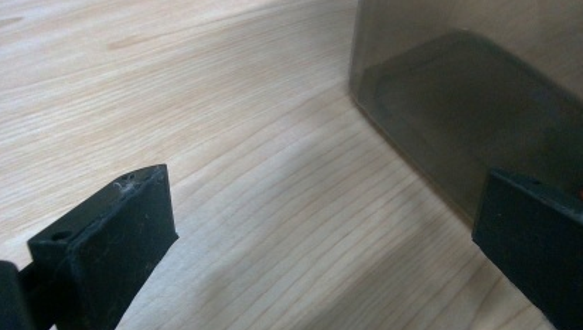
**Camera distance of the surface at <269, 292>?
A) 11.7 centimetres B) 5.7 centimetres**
A) 11.7 centimetres

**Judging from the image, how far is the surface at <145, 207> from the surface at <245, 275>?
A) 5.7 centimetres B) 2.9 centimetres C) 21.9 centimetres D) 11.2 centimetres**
A) 5.7 centimetres

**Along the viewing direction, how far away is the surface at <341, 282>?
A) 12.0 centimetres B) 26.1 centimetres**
A) 12.0 centimetres

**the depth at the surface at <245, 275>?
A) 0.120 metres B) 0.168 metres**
A) 0.120 metres

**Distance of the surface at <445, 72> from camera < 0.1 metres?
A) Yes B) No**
B) No

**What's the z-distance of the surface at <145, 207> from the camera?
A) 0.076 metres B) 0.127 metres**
A) 0.076 metres

